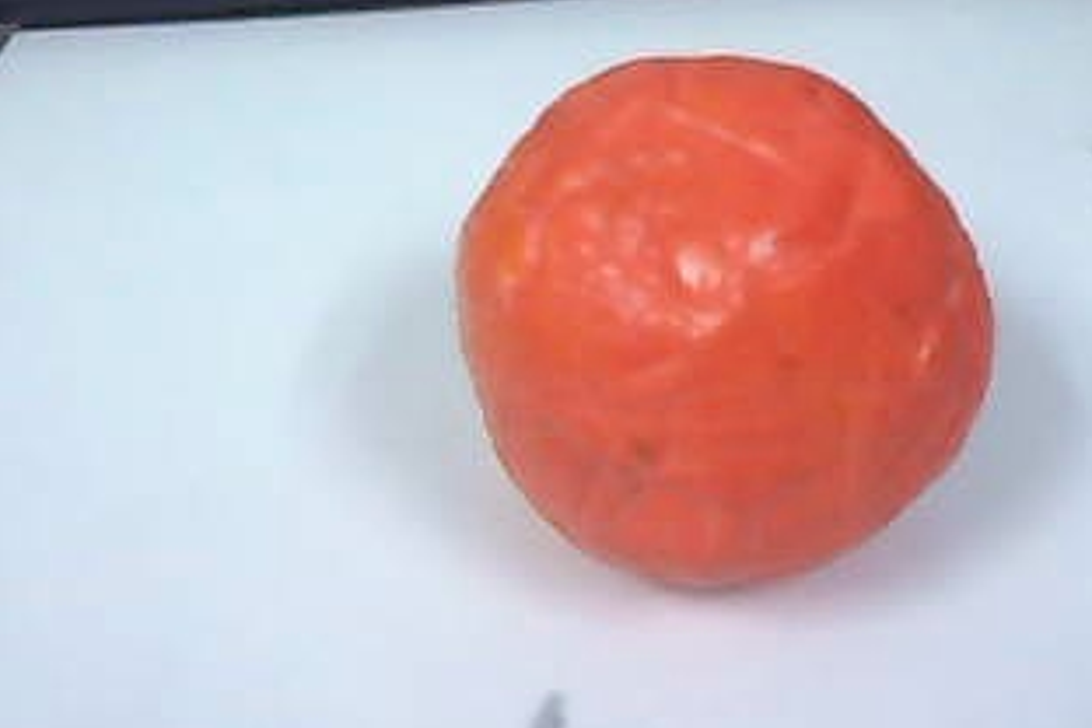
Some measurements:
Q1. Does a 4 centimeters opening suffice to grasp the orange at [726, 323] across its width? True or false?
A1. false

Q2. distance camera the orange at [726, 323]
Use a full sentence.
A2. The camera sees the orange at [726, 323] at a depth of 196 millimeters.

